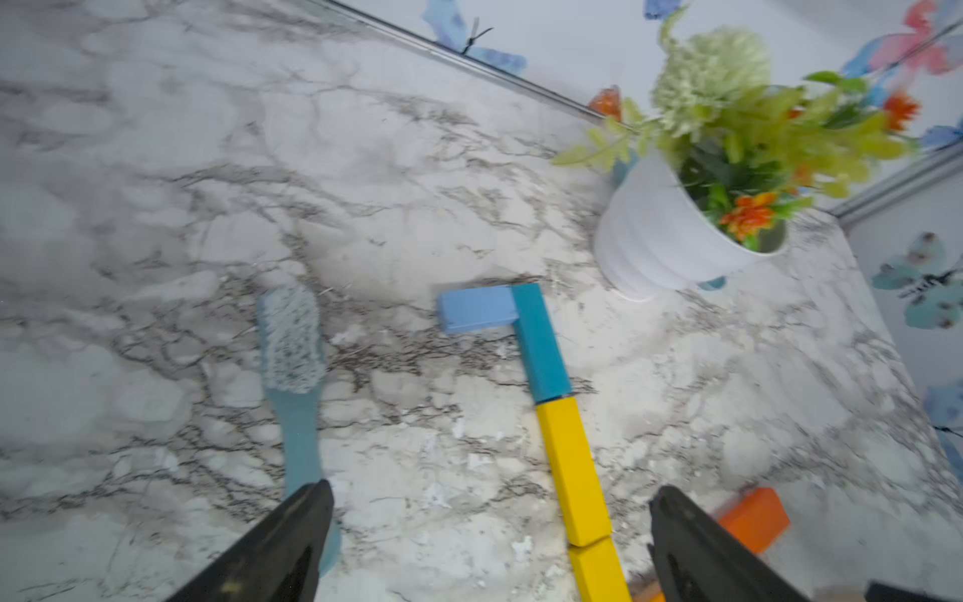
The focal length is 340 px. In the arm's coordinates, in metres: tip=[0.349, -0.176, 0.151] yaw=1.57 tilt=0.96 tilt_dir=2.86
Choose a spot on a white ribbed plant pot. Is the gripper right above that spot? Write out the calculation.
White ribbed plant pot: pixel (651, 245)
Where the gripper would land: (402, 486)
Error right in the picture ≈ 0.170 m
Error up in the picture ≈ 0.163 m
Picture right, in the arm's axes = (cos(yaw), sin(yaw)) = (cos(1.57), sin(1.57)) = (0.001, 1.000)
Picture up, in the arm's axes = (-sin(yaw), cos(yaw)) = (-1.000, 0.001)
Move = error right × picture right + error up × picture up = 0.170 × (0.001, 1.000) + 0.163 × (-1.000, 0.001) = (-0.163, 0.170) m
New position = tip + move = (0.349, -0.176) + (-0.163, 0.170) = (0.186, -0.006) m
Distance to move = √((-0.163)² + 0.170²) = 0.236 m
Lined up (within 0.02 m)? 0.236 ≥ 0.02, so no
